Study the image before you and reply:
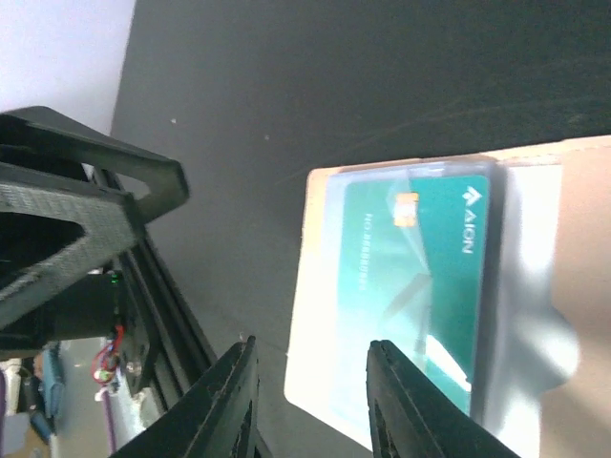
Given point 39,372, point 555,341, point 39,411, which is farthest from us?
point 39,372

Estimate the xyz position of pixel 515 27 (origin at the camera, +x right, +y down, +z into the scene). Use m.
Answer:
(0.063, -0.060, 0.110)

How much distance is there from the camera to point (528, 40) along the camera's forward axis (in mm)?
107

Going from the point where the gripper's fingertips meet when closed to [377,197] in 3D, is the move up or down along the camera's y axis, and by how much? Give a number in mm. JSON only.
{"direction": "up", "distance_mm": 45}

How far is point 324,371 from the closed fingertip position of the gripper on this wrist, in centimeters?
6.2

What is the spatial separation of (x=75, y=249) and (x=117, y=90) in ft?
1.79

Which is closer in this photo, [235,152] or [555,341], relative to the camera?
[555,341]

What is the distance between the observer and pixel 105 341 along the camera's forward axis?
42.0 cm

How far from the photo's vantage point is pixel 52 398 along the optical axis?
2.080 feet

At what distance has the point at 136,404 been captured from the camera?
0.32 meters

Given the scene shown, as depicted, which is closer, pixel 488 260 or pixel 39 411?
pixel 488 260

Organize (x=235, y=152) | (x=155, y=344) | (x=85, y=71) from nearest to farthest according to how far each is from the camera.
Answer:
(x=235, y=152), (x=155, y=344), (x=85, y=71)

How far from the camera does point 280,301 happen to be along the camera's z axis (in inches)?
7.40

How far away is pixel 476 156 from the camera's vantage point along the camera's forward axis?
0.12m

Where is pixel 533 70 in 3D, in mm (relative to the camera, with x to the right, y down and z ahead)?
(66, -46, 105)

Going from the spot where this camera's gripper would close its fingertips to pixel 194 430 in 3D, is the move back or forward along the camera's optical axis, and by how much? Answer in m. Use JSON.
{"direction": "back", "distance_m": 0.042}

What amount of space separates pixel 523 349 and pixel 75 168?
171 mm

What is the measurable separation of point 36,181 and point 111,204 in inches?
0.86

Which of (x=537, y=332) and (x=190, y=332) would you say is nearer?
(x=537, y=332)

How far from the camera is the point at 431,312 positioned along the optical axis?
11.4 centimetres

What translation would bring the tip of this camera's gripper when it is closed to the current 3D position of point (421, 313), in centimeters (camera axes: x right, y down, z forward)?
(3.5, -0.7, 2.3)

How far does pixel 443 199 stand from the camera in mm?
112

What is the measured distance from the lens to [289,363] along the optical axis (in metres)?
0.17

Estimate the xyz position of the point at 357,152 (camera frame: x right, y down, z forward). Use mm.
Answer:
(23, -32, 156)

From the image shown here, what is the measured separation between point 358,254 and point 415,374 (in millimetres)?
70

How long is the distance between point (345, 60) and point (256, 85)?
76mm

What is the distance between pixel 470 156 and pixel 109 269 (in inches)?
15.71
